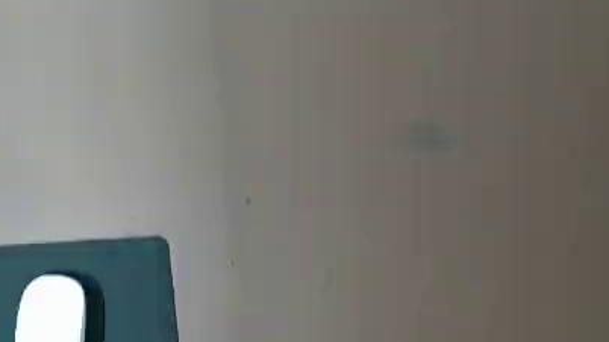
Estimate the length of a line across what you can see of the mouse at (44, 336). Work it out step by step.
Real size ~ 6.0 cm
Edge pixels: (15, 335), (83, 339)
Size in pixels = sqrt((83 - 15)**2 + (339 - 335)**2) = 68 px
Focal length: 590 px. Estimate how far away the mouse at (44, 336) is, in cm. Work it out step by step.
Depth = focal length * real size / size in pixels = 590 * 6.0 / 68 = 52.1 cm
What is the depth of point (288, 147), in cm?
50.7
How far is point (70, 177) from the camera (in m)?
0.520
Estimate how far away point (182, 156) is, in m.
0.513
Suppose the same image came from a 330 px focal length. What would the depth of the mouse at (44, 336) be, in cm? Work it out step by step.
Depth = focal length * real size / size in pixels = 330 * 6.0 / 68 = 29.1 cm
